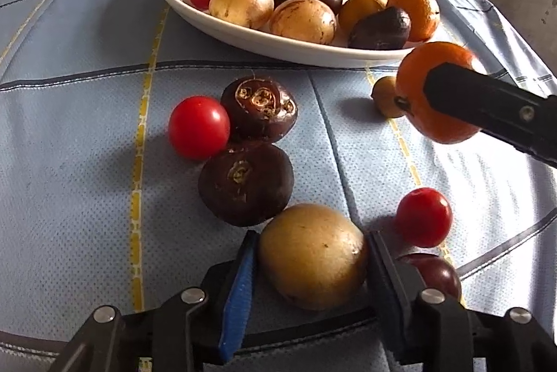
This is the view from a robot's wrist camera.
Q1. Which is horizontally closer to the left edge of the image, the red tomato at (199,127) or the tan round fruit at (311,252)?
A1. the red tomato

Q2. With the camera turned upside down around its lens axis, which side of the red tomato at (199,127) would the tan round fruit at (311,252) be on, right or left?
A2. left

